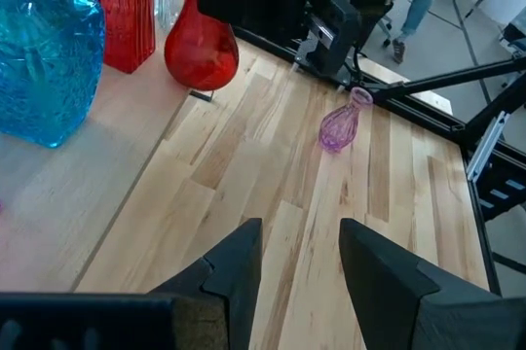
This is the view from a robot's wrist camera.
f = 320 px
Query: How far should you strafe to line up with the pink vase near <338, 125> (cm)? Round it. Answer in JSON. Positive means right.
Result: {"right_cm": 9}
Query: Does pointing the jaws straight at the square teal bottle require an upward or a downward shift in the gripper camera image? Answer in JSON.
Result: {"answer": "up"}
Query: How far do I need to slide sideways to line up with the square teal bottle (cm)? Round it. Answer in JSON. Use signs: + is right.
Result: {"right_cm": -14}
